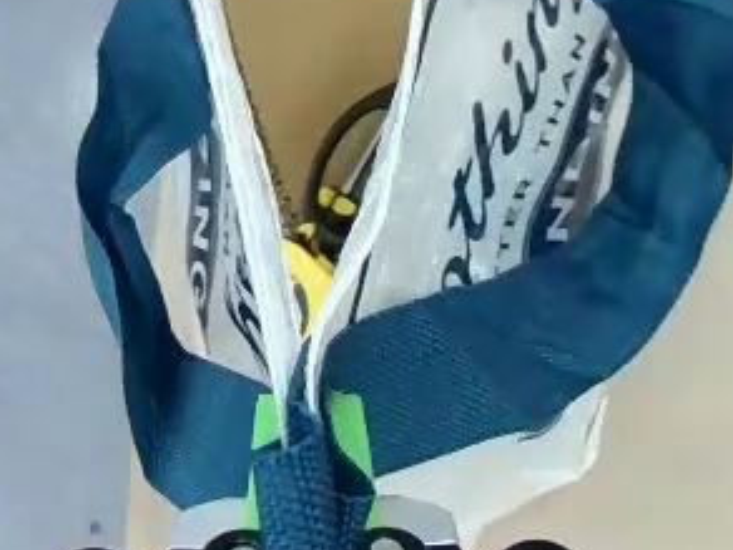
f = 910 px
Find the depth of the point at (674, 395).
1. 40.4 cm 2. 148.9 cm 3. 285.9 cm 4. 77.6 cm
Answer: 1
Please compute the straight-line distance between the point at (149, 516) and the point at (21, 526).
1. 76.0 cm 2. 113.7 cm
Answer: 2
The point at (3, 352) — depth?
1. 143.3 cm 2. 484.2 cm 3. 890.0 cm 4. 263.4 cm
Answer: 1
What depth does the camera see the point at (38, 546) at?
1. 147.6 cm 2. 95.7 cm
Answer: 1
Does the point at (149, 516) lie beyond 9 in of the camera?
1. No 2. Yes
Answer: 2
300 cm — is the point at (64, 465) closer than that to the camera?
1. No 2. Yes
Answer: 2
